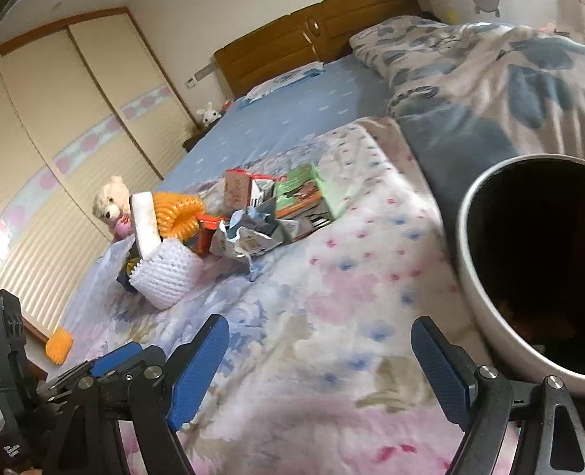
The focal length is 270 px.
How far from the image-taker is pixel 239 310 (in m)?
0.216

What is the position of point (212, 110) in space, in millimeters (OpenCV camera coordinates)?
(-742, -1138, 2119)

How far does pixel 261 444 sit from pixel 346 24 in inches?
93.90

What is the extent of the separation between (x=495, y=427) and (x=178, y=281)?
28.9 centimetres

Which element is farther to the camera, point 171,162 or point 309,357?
point 171,162

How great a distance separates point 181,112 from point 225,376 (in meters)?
2.778

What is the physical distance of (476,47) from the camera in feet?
1.264

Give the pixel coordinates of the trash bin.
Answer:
(566,278)

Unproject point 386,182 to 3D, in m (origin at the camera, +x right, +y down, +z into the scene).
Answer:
(0.090, -0.054, 0.241)

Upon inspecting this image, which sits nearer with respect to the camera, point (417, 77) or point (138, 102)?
point (417, 77)

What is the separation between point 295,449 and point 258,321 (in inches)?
4.14

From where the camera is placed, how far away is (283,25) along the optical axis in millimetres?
1677

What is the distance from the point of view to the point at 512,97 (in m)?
0.211

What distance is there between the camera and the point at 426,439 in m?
0.089

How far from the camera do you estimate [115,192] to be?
23.75 inches

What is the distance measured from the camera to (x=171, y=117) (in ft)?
7.185

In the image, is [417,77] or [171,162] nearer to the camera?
[417,77]

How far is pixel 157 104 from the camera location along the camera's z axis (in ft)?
6.653
